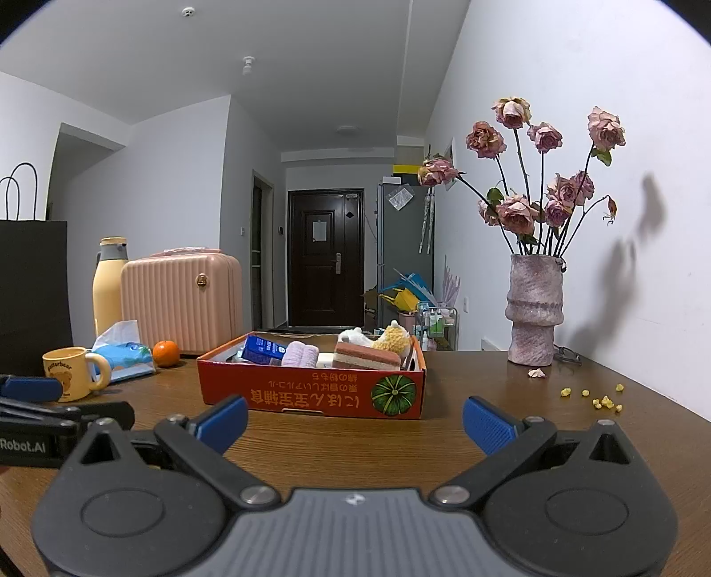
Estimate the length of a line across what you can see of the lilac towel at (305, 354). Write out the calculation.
Real size ≈ 5.4 cm
Edges: (284, 353), (318, 355)
Size in pixels = √((318 − 284)² + (355 − 353)²) = 34 px
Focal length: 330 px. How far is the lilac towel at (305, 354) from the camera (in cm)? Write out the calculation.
Distance from the camera = focal length × real size ÷ size in pixels = 330 × 5.4 ÷ 34 = 52.4 cm
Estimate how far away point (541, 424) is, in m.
0.08
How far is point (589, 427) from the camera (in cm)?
35.5
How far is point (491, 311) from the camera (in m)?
1.54
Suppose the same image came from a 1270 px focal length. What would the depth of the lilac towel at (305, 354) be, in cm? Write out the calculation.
Distance from the camera = focal length × real size ÷ size in pixels = 1270 × 5.4 ÷ 34 = 201.7 cm
